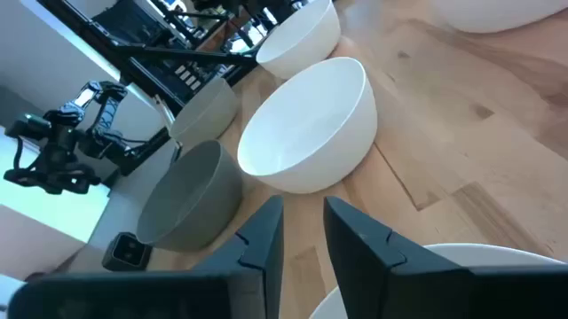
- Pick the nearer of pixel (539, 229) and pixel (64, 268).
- Pixel (539, 229)
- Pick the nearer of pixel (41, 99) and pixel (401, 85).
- Pixel (401, 85)
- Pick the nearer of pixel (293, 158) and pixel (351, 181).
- Pixel (351, 181)
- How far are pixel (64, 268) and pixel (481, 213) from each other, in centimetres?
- 81.6 cm
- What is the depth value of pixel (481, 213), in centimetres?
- 18.2 cm
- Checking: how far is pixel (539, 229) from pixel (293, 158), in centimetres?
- 23.3 cm
